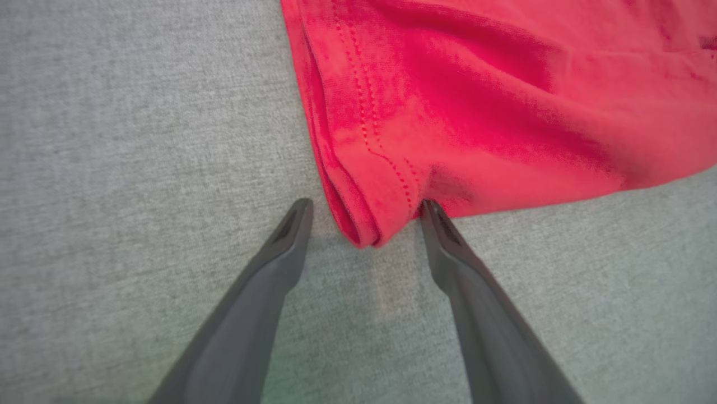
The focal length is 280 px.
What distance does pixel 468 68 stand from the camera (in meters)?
0.108

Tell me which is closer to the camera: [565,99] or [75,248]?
[75,248]

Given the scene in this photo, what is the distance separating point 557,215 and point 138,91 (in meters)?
0.169

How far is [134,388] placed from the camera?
0.255 ft

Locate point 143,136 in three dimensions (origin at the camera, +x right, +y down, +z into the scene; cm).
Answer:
(-7.1, -1.9, 8.9)

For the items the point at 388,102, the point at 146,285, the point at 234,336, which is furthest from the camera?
the point at 388,102

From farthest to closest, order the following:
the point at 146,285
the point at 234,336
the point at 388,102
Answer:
the point at 388,102 → the point at 146,285 → the point at 234,336

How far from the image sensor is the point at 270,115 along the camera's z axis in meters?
0.098

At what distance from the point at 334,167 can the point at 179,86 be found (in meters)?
0.061

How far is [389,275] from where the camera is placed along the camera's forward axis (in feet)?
0.320

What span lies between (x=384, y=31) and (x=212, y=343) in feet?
0.387

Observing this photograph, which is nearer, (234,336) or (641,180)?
(234,336)

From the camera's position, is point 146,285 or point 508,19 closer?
point 146,285

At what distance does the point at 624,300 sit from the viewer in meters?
0.120

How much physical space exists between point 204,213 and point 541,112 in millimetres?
133

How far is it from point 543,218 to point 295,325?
10.7 centimetres

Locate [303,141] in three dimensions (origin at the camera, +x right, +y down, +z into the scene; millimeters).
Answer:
(-19, -19, 99)

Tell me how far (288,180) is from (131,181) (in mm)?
50

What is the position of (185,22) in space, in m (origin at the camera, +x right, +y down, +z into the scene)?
(-0.064, -0.064, 0.099)

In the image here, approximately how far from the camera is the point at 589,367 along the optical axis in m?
0.113

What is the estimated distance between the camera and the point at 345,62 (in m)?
0.104

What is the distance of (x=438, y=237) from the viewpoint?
83 mm

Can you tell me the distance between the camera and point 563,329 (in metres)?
0.111
